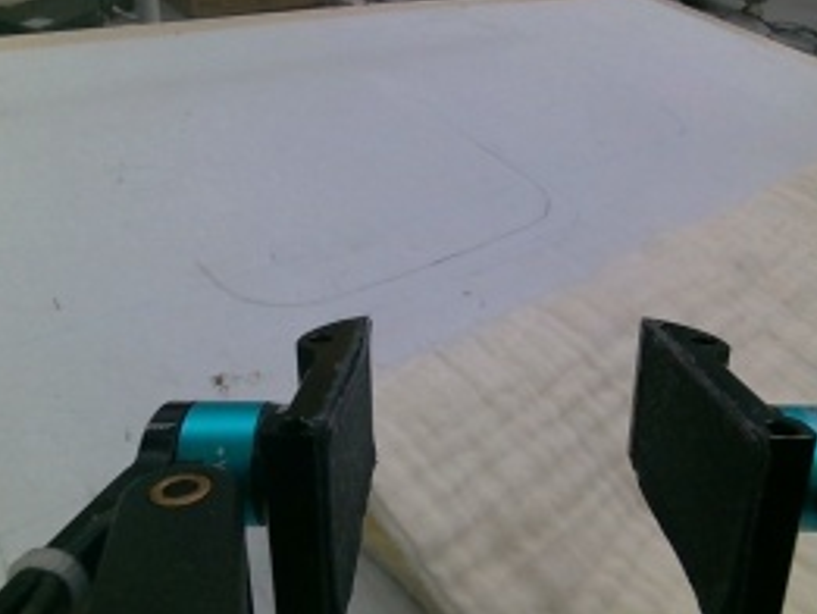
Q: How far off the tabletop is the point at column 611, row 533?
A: ~0 mm
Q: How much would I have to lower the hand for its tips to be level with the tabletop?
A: ~59 mm
